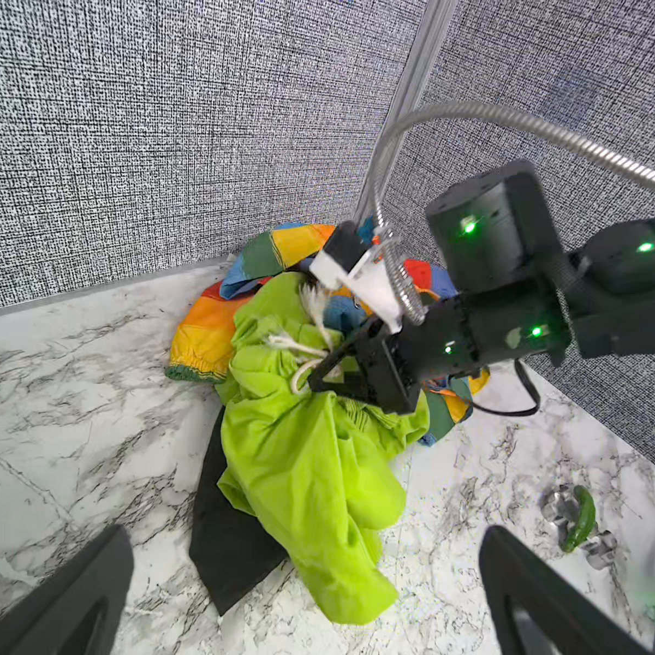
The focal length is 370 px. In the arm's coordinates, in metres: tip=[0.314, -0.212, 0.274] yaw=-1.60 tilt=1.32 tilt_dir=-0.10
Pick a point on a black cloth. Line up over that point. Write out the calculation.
Black cloth: pixel (225, 539)
Where the gripper would land: below the image
Offset right in the image ≈ -0.003 m
Offset up in the image ≈ 0.097 m
Image right, in the arm's axes = (cos(yaw), sin(yaw)) = (cos(-1.60), sin(-1.60)) = (-0.029, -1.000)
Image up, in the arm's axes = (-sin(yaw), cos(yaw)) = (1.000, -0.029)
Move = offset right · image right + offset up · image up = -0.003 · (-0.029, -1.000) + 0.097 · (1.000, -0.029) = (0.097, 0.000) m
Goal = tip + move = (0.314, -0.212) + (0.097, 0.000) = (0.411, -0.212) m
Length of the move = √(0.097² + 0.000²) = 0.097 m
Lined up already (within 0.02 m)? 0.097 ≥ 0.02, so no
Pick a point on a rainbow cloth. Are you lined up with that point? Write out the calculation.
Rainbow cloth: pixel (203, 334)
Where the gripper would land: below the image
Offset right in the image ≈ -0.064 m
Offset up in the image ≈ 0.301 m
Image right, in the arm's axes = (cos(yaw), sin(yaw)) = (cos(-1.60), sin(-1.60)) = (-0.029, -1.000)
Image up, in the arm's axes = (-sin(yaw), cos(yaw)) = (1.000, -0.029)
Move = offset right · image right + offset up · image up = -0.064 · (-0.029, -1.000) + 0.301 · (1.000, -0.029) = (0.303, 0.055) m
Goal = tip + move = (0.314, -0.212) + (0.303, 0.055) = (0.617, -0.157) m
Length of the move = √(0.303² + 0.055²) = 0.308 m
Lined up (within 0.02 m)? 0.308 ≥ 0.02, so no
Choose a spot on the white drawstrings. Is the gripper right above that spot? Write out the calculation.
White drawstrings: pixel (291, 342)
Where the gripper would land: below the image
Offset right in the image ≈ 0.028 m
Offset up in the image ≈ 0.221 m
Image right, in the arm's axes = (cos(yaw), sin(yaw)) = (cos(-1.60), sin(-1.60)) = (-0.029, -1.000)
Image up, in the arm's axes = (-sin(yaw), cos(yaw)) = (1.000, -0.029)
Move = offset right · image right + offset up · image up = 0.028 · (-0.029, -1.000) + 0.221 · (1.000, -0.029) = (0.220, -0.034) m
Goal = tip + move = (0.314, -0.212) + (0.220, -0.034) = (0.534, -0.246) m
Length of the move = √(0.220² + (-0.034)²) = 0.223 m
Lined up (within 0.02 m)? 0.223 ≥ 0.02, so no
